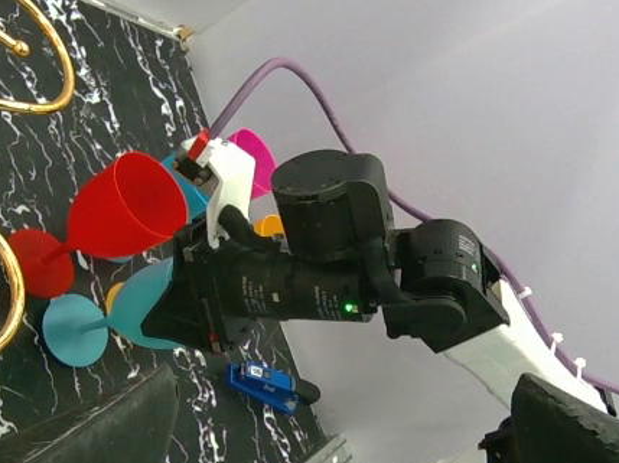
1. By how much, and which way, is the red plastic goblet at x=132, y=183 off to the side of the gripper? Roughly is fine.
Around 20 centimeters to the left.
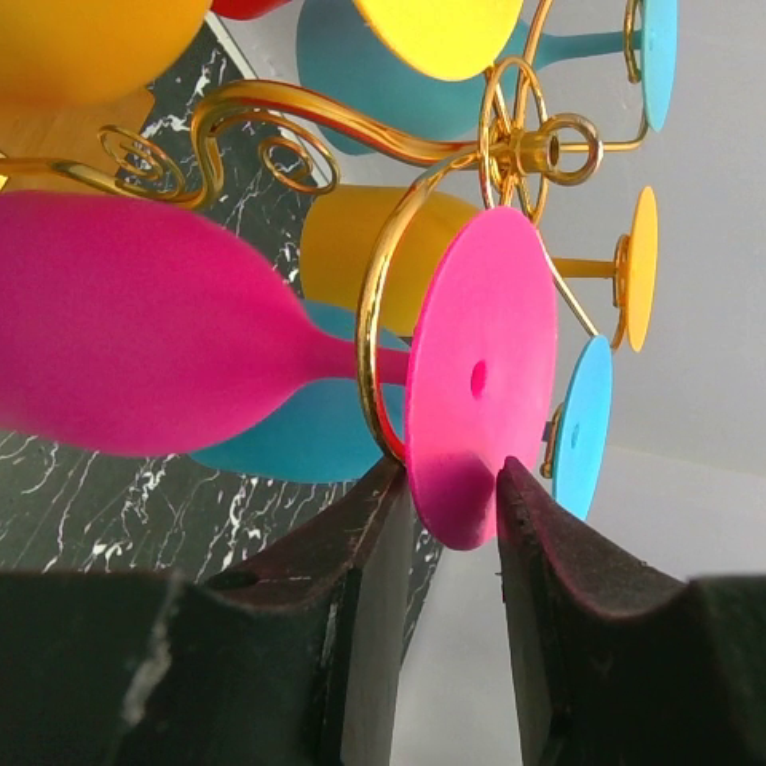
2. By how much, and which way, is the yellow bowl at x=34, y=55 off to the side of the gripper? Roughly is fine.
Around 10 centimeters to the left.
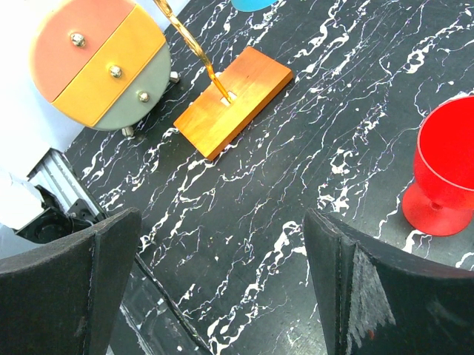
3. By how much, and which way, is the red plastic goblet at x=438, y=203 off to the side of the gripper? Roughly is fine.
Around 19 centimeters to the right.
